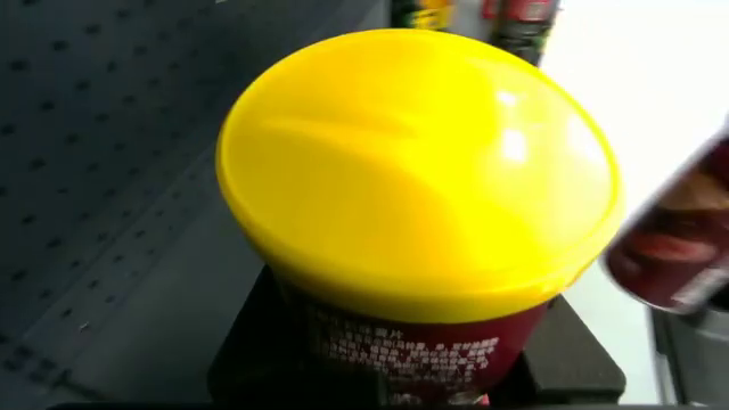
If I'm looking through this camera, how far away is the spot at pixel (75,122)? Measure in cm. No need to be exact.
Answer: 25cm
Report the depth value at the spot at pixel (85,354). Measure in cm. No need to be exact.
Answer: 28cm
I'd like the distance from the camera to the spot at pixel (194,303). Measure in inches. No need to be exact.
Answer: 12in
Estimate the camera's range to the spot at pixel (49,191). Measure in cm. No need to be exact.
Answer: 24cm
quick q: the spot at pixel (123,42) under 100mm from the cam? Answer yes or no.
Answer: no
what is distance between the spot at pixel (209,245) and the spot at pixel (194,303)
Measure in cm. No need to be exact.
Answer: 6cm
